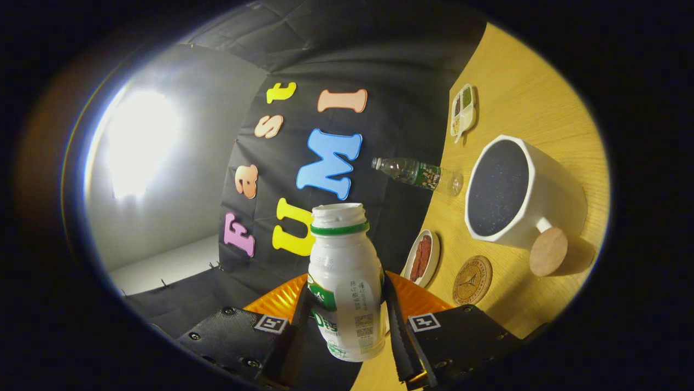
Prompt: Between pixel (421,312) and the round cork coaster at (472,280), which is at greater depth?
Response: The round cork coaster at (472,280)

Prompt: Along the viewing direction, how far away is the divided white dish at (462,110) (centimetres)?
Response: Approx. 36.9 cm

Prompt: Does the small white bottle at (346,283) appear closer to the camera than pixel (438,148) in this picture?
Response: Yes

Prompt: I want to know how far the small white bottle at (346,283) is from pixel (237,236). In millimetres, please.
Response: Approx. 1208 mm

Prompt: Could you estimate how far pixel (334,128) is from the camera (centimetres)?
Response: Approx. 84.5 cm

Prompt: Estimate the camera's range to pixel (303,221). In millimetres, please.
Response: Approx. 864 mm

